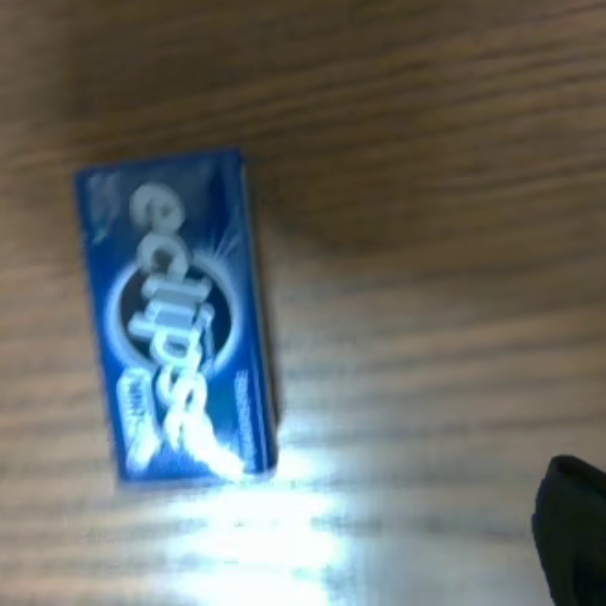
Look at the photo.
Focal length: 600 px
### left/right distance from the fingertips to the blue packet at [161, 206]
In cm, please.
left by 1.7 cm

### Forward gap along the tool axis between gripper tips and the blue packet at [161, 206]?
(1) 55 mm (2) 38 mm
1

